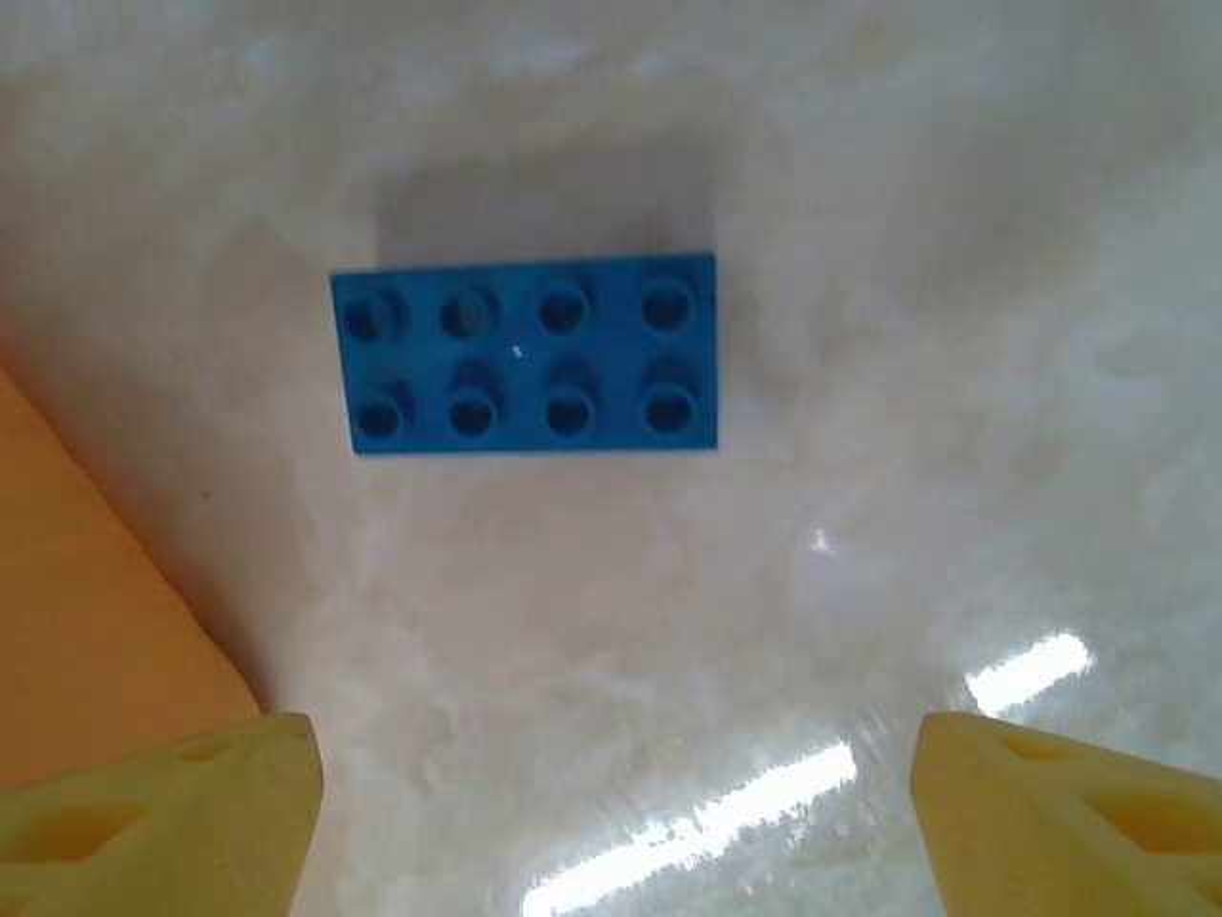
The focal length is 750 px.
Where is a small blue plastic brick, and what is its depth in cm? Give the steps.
Pixel: (526, 356)
Endpoints: (340, 361), (716, 351)
Size in pixels = sqrt((716 - 340)^2 + (361 - 351)^2) = 376 px
Real size ≈ 6.2 cm
Distance from the camera = focal length * real size / size in pixels = 750 * 6.2 / 376 = 12.4 cm
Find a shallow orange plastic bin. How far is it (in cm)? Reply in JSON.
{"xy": [77, 633], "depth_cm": 13.0}
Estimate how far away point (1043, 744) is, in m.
0.080
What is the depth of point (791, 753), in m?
0.157
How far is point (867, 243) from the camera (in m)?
0.129
